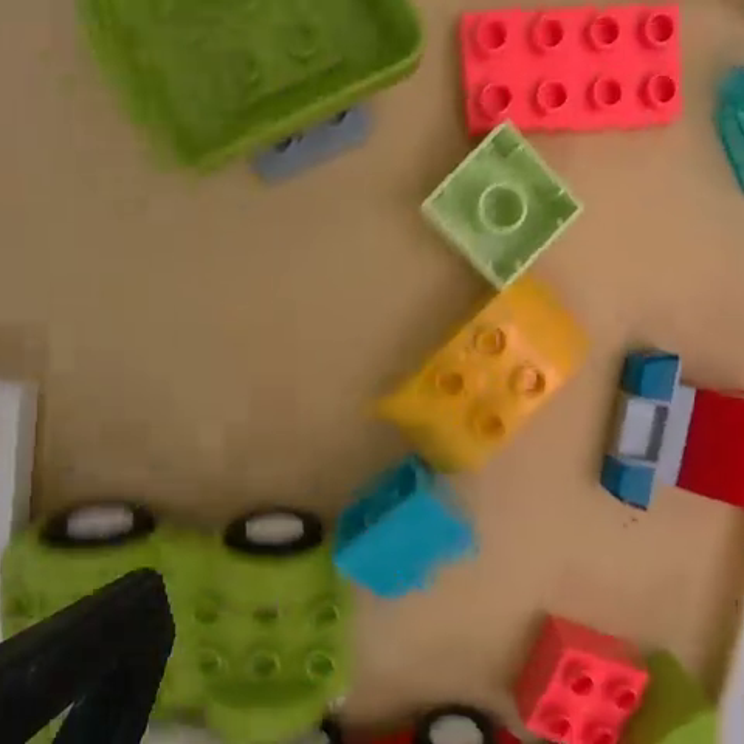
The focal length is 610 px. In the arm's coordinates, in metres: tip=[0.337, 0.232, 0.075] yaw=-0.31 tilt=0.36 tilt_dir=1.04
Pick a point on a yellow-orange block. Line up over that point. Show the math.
Yellow-orange block: pixel (485, 377)
Where the gripper would land: (438, 463)
Error right in the image: about 0.014 m
Error up in the image: about 0.025 m
Image right, in the arm's axes = (cos(yaw), sin(yaw)) = (cos(-0.31), sin(-0.31)) = (0.952, -0.305)
Image up, in the arm's axes = (-sin(yaw), cos(yaw)) = (0.305, 0.952)
Move = error right * image right + error up * image up = 0.014 * (0.952, -0.305) + 0.025 * (0.305, 0.952) = (0.021, 0.020) m
Goal = tip + move = (0.337, 0.232) + (0.021, 0.020) = (0.358, 0.252) m
Distance to move = sqrt(0.021^2 + 0.020^2) = 0.029 m
Lined up before the move (within 0.02 m)? 0.029 >= 0.02, so no
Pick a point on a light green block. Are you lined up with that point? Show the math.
Light green block: pixel (504, 205)
Where the gripper would land: (438, 463)
Error right in the image: about 0.019 m
Error up in the image: about 0.073 m
Image right, in the arm's axes = (cos(yaw), sin(yaw)) = (cos(-0.31), sin(-0.31)) = (0.952, -0.305)
Image up, in the arm's axes = (-sin(yaw), cos(yaw)) = (0.305, 0.952)
Move = error right * image right + error up * image up = 0.019 * (0.952, -0.305) + 0.073 * (0.305, 0.952) = (0.040, 0.064) m
Goal = tip + move = (0.337, 0.232) + (0.040, 0.064) = (0.377, 0.296) m
Distance to move = sqrt(0.040^2 + 0.064^2) = 0.075 m
Lined up (within 0.02 m)? 0.075 >= 0.02, so no
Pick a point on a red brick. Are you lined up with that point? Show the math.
Red brick: pixel (572, 65)
Where the gripper would land: (438, 463)
Error right in the image: about 0.039 m
Error up in the image: about 0.113 m
Image right, in the arm's axes = (cos(yaw), sin(yaw)) = (cos(-0.31), sin(-0.31)) = (0.952, -0.305)
Image up, in the arm's axes = (-sin(yaw), cos(yaw)) = (0.305, 0.952)
Move = error right * image right + error up * image up = 0.039 * (0.952, -0.305) + 0.113 * (0.305, 0.952) = (0.072, 0.096) m
Goal = tip + move = (0.337, 0.232) + (0.072, 0.096) = (0.409, 0.328) m
Distance to move = sqrt(0.072^2 + 0.096^2) = 0.120 m
Lined up (within 0.02 m)? 0.120 >= 0.02, so no
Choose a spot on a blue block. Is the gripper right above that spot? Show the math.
Blue block: pixel (400, 532)
Where the gripper would land: (438, 463)
Error right in the image: about -0.011 m
Error up in the image: about -0.017 m
Image right, in the arm's axes = (cos(yaw), sin(yaw)) = (cos(-0.31), sin(-0.31)) = (0.952, -0.305)
Image up, in the arm's axes = (-sin(yaw), cos(yaw)) = (0.305, 0.952)
Move = error right * image right + error up * image up = -0.011 * (0.952, -0.305) + (-0.017) * (0.305, 0.952) = (-0.016, -0.013) m
Goal = tip + move = (0.337, 0.232) + (-0.016, -0.013) = (0.321, 0.219) m
Distance to move = sqrt((-0.016)^2 + (-0.013)^2) = 0.021 m
Lined up (within 0.02 m)? 0.021 >= 0.02, so no
